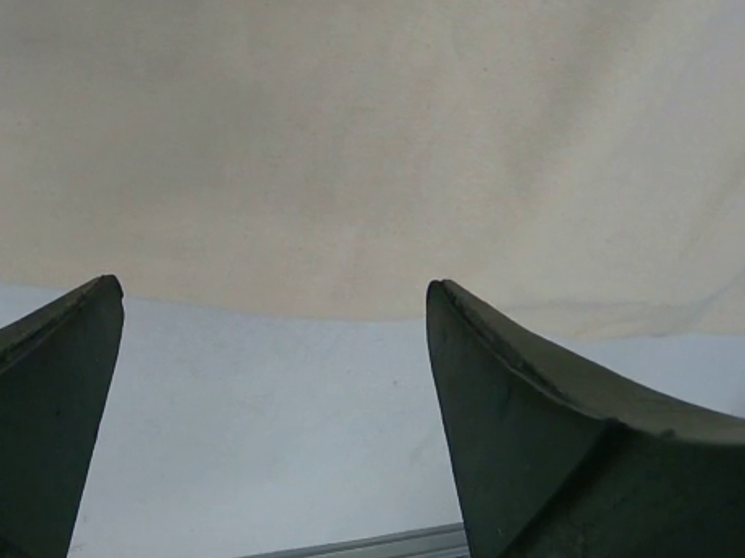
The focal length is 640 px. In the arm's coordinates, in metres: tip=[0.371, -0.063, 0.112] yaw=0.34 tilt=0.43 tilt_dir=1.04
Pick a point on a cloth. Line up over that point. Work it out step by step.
Cloth: pixel (313, 67)
Where the gripper would land: (199, 120)
Error right in the picture ≈ 0.041 m
Error up in the picture ≈ 0.014 m
Picture right, in the arm's axes = (cos(yaw), sin(yaw)) = (cos(0.34), sin(0.34)) = (0.943, 0.333)
Picture up, in the arm's axes = (-sin(yaw), cos(yaw)) = (-0.333, 0.943)
Move = error right × picture right + error up × picture up = 0.041 × (0.943, 0.333) + 0.014 × (-0.333, 0.943) = (0.034, 0.027) m
New position = tip + move = (0.371, -0.063) + (0.034, 0.027) = (0.405, -0.036) m
Distance to move = √(0.034² + 0.027²) = 0.043 m
Lined up already (within 0.02 m)? 0.043 ≥ 0.02, so no
